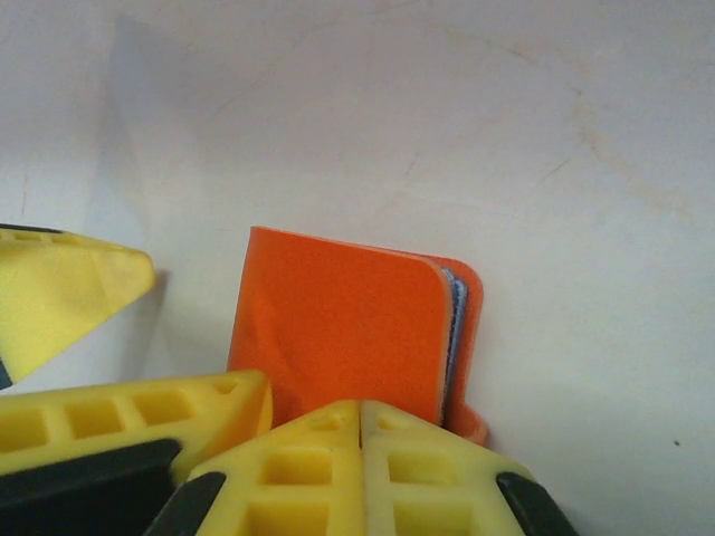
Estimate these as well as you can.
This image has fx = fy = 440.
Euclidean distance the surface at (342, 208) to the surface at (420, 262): 36 millimetres
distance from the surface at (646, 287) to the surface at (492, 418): 37 millimetres
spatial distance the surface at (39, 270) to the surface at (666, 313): 179 millimetres
